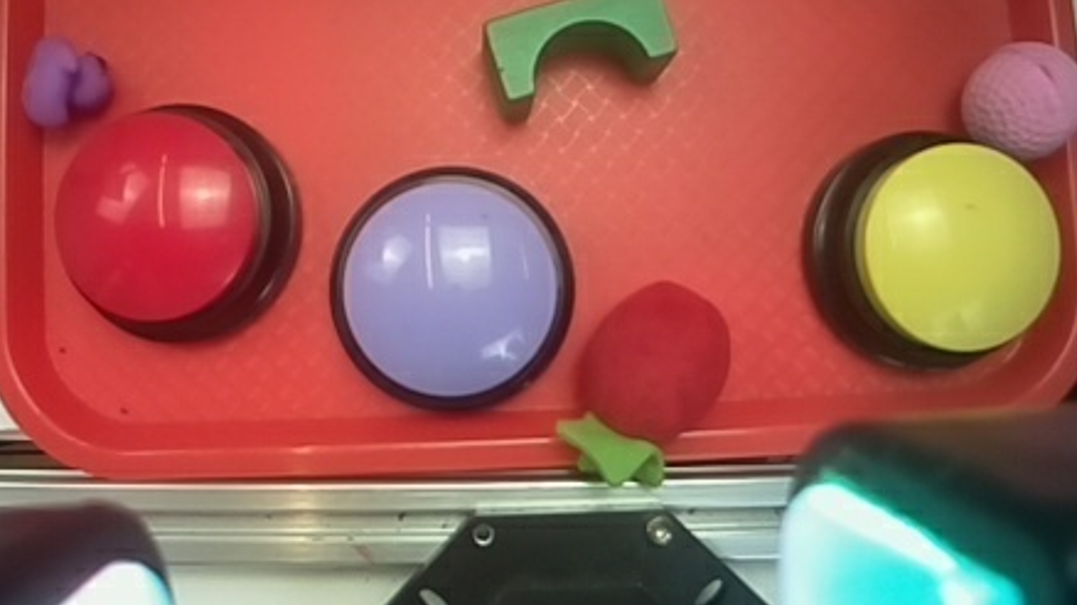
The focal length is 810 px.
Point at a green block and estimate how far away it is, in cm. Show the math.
Pixel: (583, 43)
Edges: (493, 71), (671, 20)
Apparent span = √((671 - 493)² + (71 - 20)²) = 185 px
Actual span ≈ 6.3 cm
Distance = focal length · actual span / apparent span = 810 · 6.3 / 185 = 27.6 cm
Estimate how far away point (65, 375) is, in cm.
30.0
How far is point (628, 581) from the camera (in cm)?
27.3
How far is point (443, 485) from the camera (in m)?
0.29
